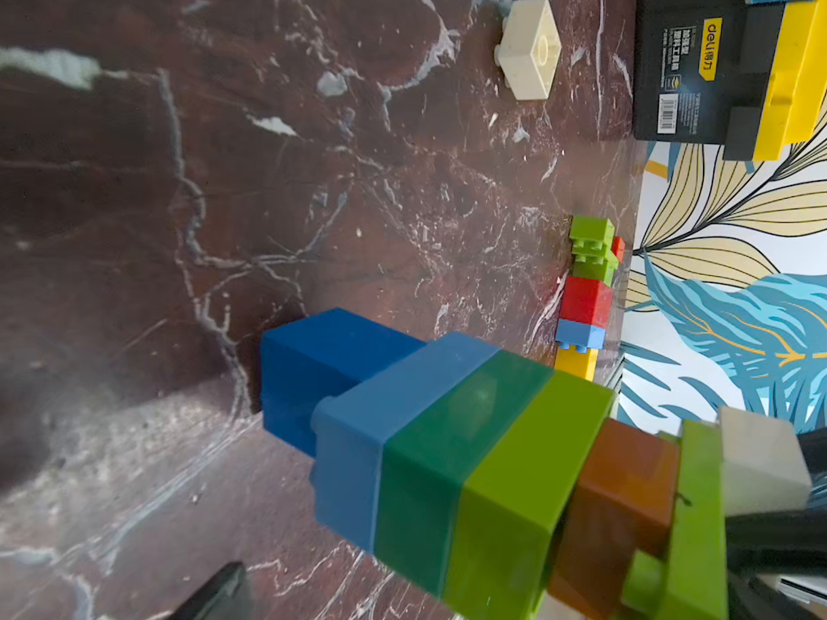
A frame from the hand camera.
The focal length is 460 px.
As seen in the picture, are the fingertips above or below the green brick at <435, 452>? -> below
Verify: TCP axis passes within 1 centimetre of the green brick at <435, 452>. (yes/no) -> no
